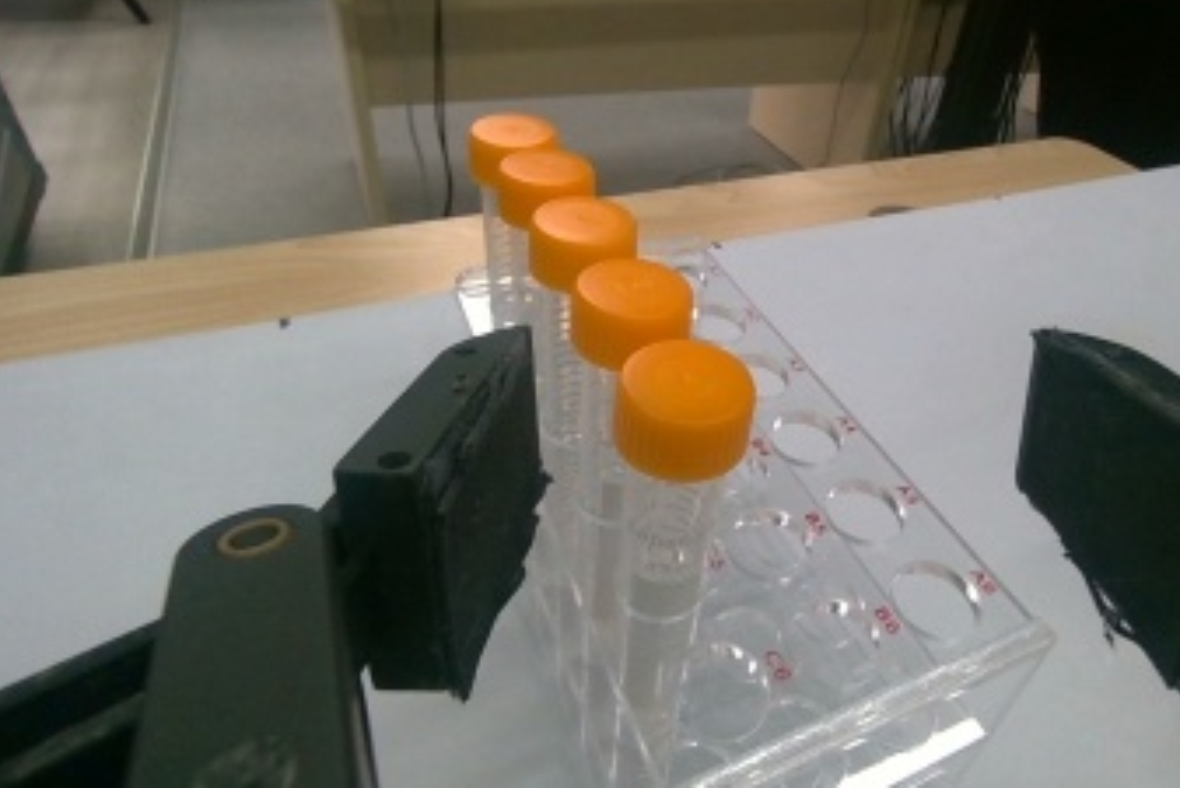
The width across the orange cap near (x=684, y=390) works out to 19 millimeters.
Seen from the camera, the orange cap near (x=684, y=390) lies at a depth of 111 millimeters.
